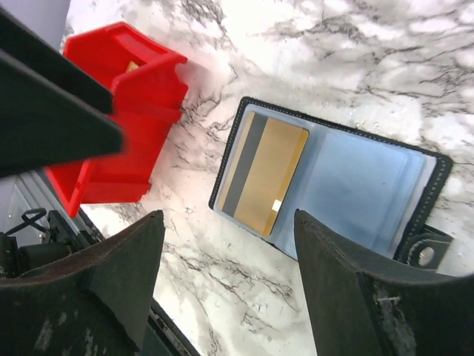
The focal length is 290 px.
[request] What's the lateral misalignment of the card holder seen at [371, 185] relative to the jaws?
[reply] Something like 8.9 centimeters to the right.
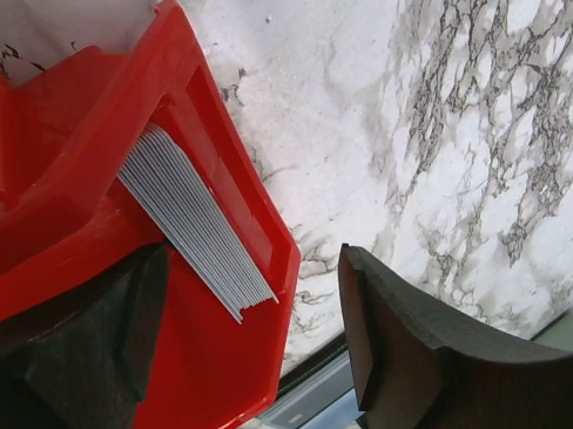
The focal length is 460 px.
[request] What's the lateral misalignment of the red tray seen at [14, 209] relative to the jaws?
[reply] Something like 3.8 centimeters to the left.
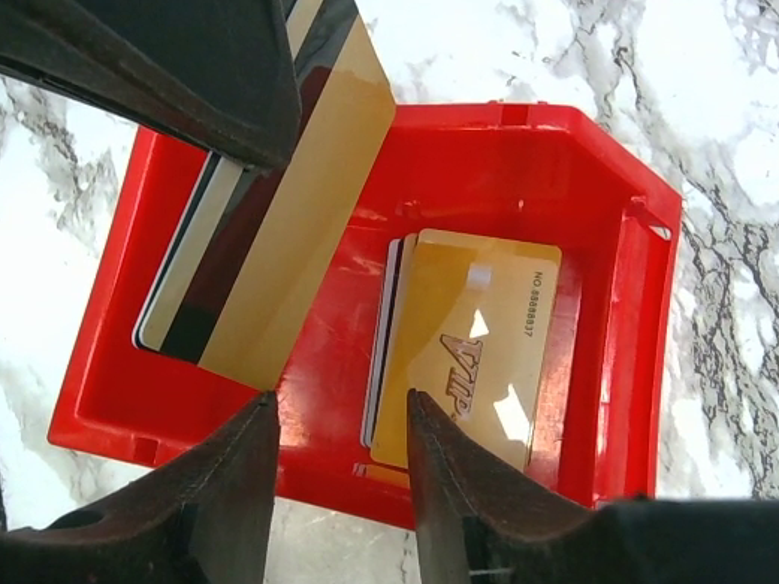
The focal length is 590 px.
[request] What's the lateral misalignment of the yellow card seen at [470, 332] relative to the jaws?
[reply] Something like 4.5 centimeters to the right.
